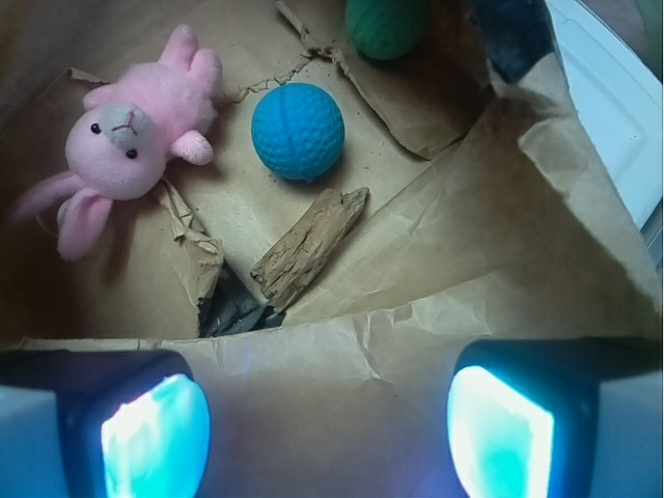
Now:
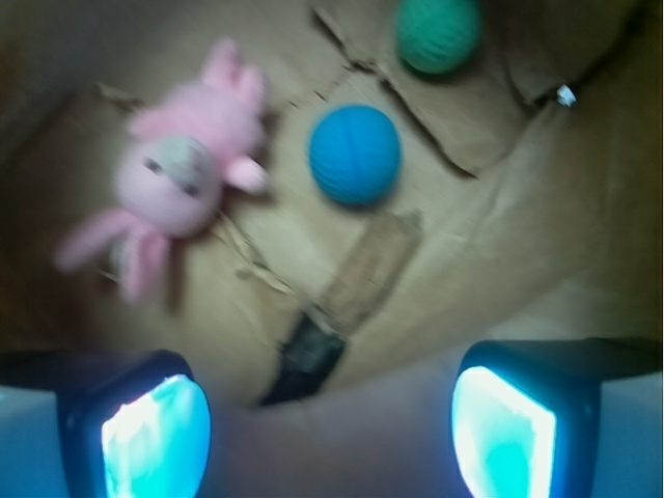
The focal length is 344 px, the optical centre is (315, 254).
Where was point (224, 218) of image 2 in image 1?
[170, 187]
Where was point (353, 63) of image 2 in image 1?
[312, 52]
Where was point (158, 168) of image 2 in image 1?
[100, 131]
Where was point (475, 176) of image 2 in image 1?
[428, 159]
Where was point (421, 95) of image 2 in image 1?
[373, 81]
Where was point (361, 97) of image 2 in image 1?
[317, 81]
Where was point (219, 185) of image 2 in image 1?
[163, 154]
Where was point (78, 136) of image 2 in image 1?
[53, 115]
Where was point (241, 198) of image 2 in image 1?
[191, 172]
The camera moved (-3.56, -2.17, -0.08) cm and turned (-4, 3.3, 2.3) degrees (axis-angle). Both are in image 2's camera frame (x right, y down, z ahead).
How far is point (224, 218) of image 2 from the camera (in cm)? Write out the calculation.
In image 1: (170, 187)
Lens distortion: small
Without the rotation = (170, 187) rotated by (4, -3.3, -2.3) degrees = (140, 166)
Parallax in x = 140 - 224 = -84 px
Pixels from centre = 140 - 315 = -175 px
Depth = (focal length · move right - pixels from centre · move ahead) / parallax = (344 · (-3.56) - (-175) · (-0.08)) / (-84) = (-1224.64 - 14) / (-84) = -1238.64 / (-84) = 14.7 cm
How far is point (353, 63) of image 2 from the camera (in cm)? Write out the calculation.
In image 1: (312, 52)
Lens distortion: small
Without the rotation = (312, 52) rotated by (4, -3.3, -2.3) degrees = (283, 18)
Parallax in x = 283 - 353 = -70 px
Pixels from centre = 283 - 315 = -32 px
Depth = (focal length · move right - pixels from centre · move ahead) / parallax = (344 · (-3.56) - (-32) · (-0.08)) / (-70) = (-1224.64 - 2.56) / (-70) = -1227.2 / (-70) = 17.5 cm
